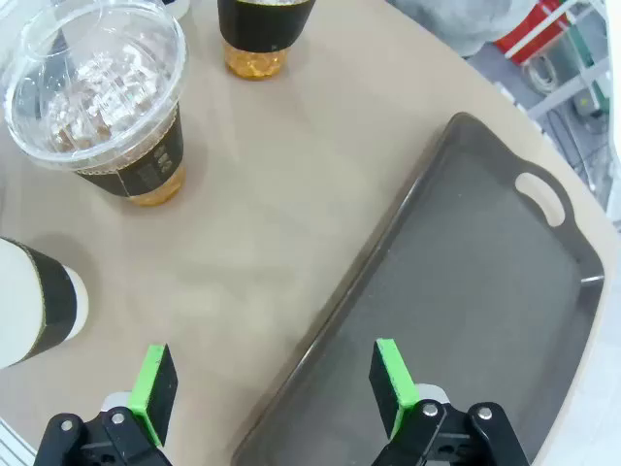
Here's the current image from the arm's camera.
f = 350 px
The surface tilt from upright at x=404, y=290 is 89 degrees.
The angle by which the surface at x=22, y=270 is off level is 87 degrees.
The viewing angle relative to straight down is 16 degrees.
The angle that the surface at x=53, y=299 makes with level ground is 86 degrees.
